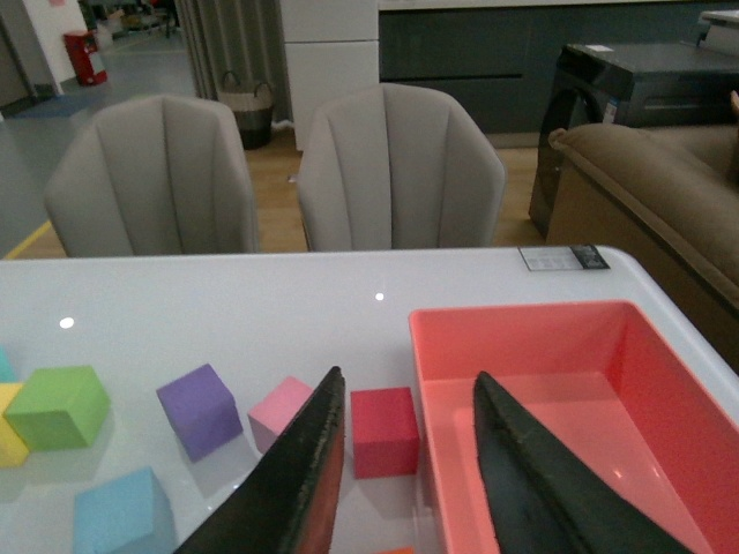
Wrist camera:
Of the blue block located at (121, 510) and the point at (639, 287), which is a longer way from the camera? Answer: the point at (639, 287)
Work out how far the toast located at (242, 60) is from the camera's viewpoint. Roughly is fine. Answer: can't see any toast
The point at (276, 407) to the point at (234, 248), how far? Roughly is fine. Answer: ~28 inches
